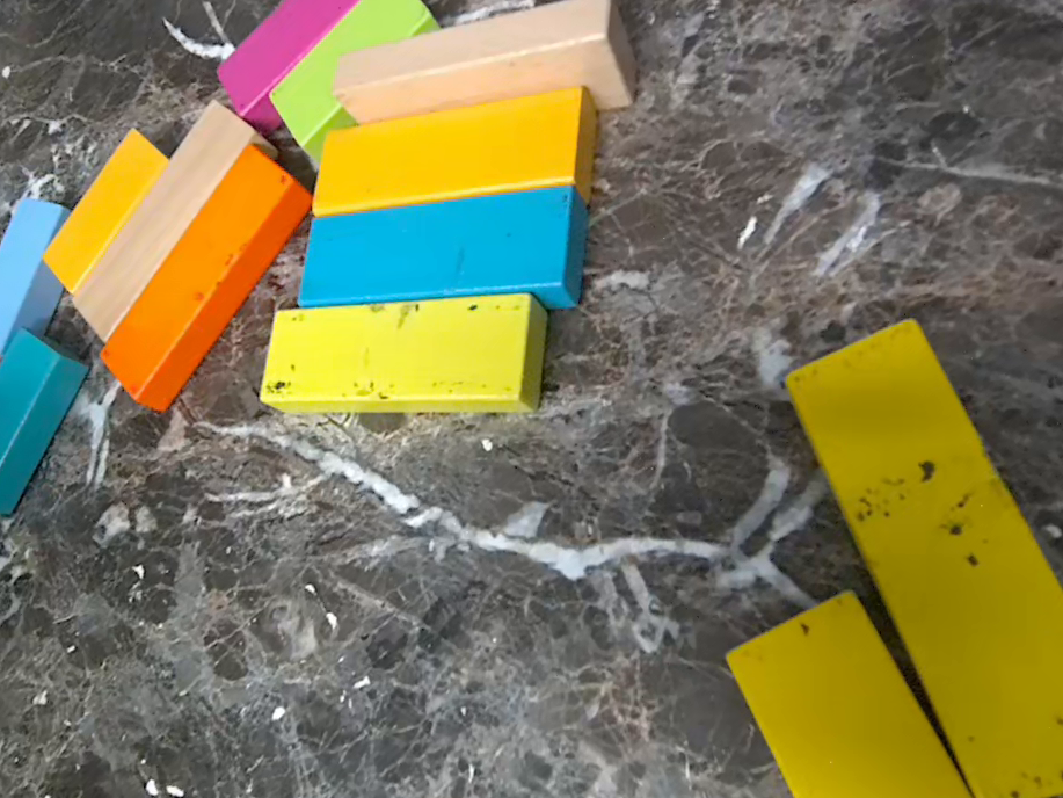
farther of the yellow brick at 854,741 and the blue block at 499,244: the blue block
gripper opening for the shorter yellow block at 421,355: 1.2 inches
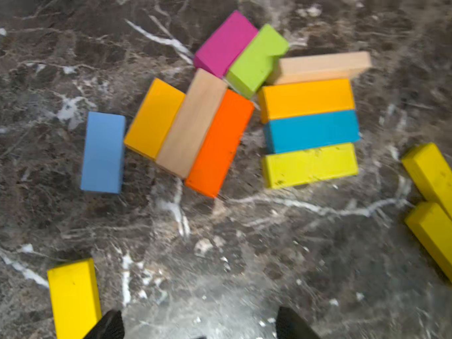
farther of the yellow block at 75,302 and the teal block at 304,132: the teal block
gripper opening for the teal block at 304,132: 1.1 inches
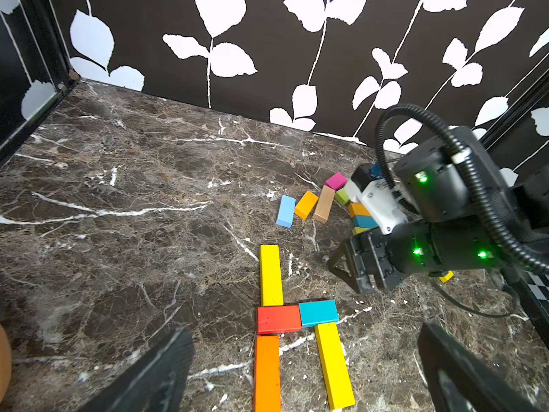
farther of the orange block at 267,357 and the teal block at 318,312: the teal block
